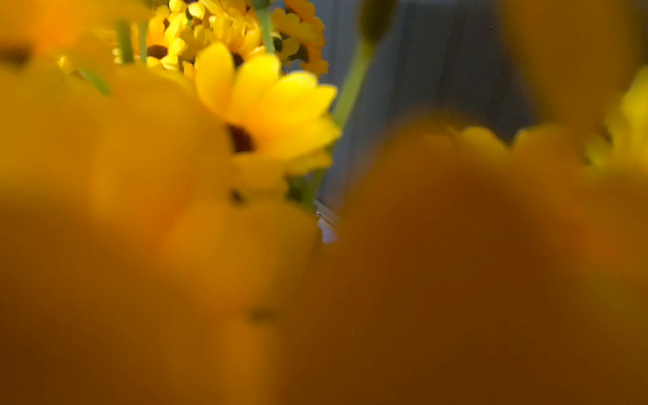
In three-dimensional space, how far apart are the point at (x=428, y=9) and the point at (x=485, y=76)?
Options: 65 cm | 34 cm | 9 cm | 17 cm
9 cm
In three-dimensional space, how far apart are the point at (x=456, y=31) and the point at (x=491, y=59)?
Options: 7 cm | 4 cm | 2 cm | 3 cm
4 cm
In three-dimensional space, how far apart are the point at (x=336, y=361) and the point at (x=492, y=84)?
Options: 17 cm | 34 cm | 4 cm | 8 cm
34 cm
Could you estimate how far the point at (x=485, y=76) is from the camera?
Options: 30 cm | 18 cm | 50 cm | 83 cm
30 cm
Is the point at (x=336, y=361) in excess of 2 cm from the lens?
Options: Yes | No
Yes
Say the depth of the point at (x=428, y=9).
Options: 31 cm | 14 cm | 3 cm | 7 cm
31 cm
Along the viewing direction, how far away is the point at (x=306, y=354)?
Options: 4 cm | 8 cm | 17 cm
4 cm
